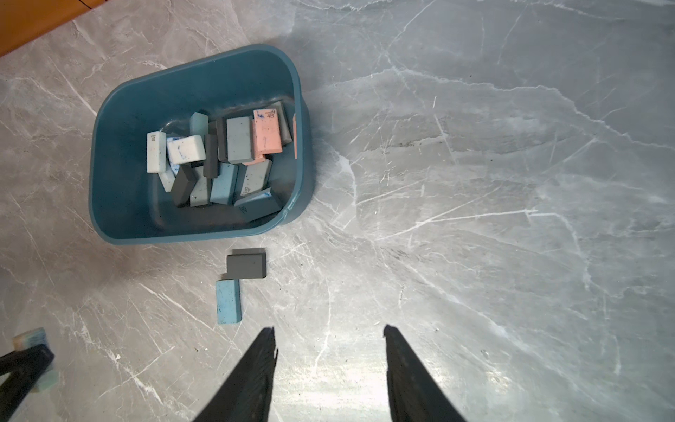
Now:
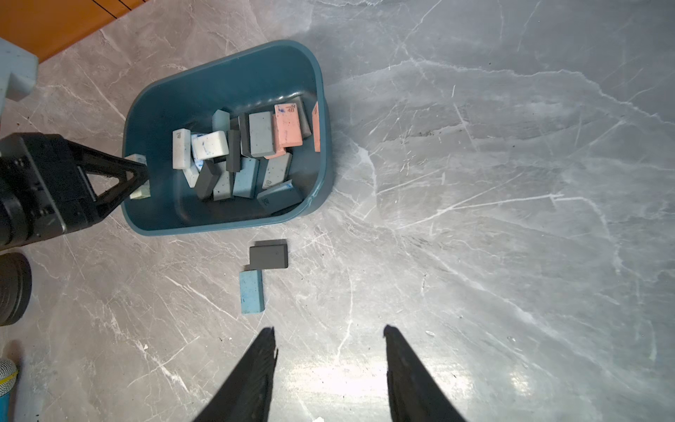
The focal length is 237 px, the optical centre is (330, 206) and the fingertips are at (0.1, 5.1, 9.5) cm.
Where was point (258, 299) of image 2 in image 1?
[235, 309]
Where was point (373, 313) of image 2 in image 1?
[350, 325]
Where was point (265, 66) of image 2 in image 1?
[244, 70]
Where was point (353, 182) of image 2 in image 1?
[333, 191]
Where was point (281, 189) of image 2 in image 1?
[259, 197]
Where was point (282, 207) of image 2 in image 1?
[260, 215]
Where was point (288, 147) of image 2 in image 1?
[267, 154]
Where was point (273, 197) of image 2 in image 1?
[251, 205]
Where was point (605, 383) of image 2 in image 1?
[572, 396]
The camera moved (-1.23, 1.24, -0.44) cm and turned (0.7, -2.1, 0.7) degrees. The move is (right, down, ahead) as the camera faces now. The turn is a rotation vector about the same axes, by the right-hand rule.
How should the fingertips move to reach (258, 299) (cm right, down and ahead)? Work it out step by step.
Same point in image 1: (235, 309)
Lens distortion: small
With the camera's turn undone = (235, 309) rotated by (-0.7, 2.1, -0.7) degrees = (246, 312)
Shift in y = 312 - 299 = 13 px
Pixels from centre = 312 - 206 = 106 px
Depth = (focal length * move down - pixels from centre * move ahead) / shift = (237 * 1.24 - 106 * (-0.44)) / 13 = (293.88 - (-46.64)) / 13 = 340.52 / 13 = 26.2 cm
Right of the camera ≈ -7.9 cm
Down from the camera ≈ 9.6 cm
Offset = (right, down, depth) - fingertips = (-7.9, 9.6, 26.2) - (0.1, 5.1, 9.5) = (-8.0, 4.5, 16.7) cm
Would closing now pinch that exact spot? no
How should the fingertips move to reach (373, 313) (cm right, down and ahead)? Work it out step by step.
Same point in image 1: (350, 325)
Lens distortion: small, but non-square pixels can throw off triangulation
Depth ≈ 23.7 cm
Right of the camera ≈ 4.3 cm
Down from the camera ≈ 10.1 cm
Offset = (right, down, depth) - fingertips = (4.3, 10.1, 23.7) - (0.1, 5.1, 9.5) = (4.2, 5.0, 14.2) cm
Would closing now pinch that exact spot? no
